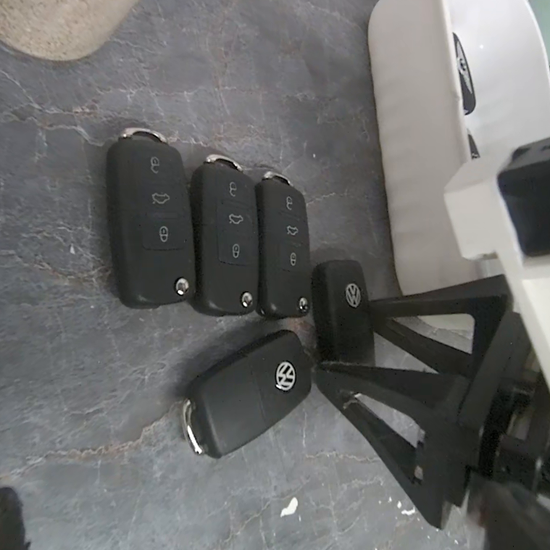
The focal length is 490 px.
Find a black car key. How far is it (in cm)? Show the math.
Pixel: (255, 385)
Opposite edges: (225, 359), (267, 430)
Size in the image = √((267 - 225)² + (430 - 359)²) = 82 px
Physical size ≈ 3.5 cm
Depth = focal length · physical size / size in the image = 490 · 3.5 / 82 = 20.9 cm
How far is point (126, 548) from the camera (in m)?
0.181
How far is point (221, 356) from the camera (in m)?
0.221
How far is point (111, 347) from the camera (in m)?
0.190
